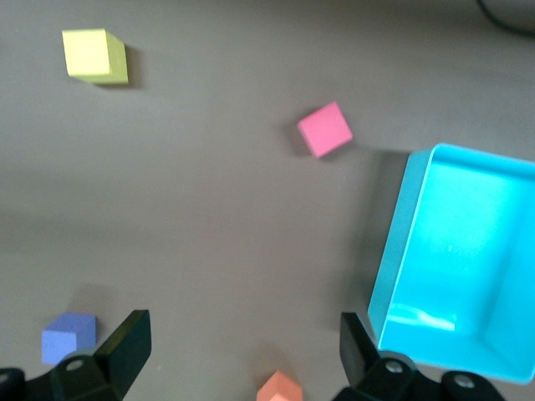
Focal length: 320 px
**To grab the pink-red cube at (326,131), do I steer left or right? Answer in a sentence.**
To line up with the pink-red cube at (326,131), the gripper must shift right.

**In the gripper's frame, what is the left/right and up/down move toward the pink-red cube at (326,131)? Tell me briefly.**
Move the gripper 97 millimetres right and 126 millimetres up.

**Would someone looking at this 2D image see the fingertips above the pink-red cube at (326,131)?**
No.

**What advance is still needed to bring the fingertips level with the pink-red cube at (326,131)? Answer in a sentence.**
Along the gripper's pointing direction, the pink-red cube at (326,131) lies ahead of the fingertips by 328 millimetres.

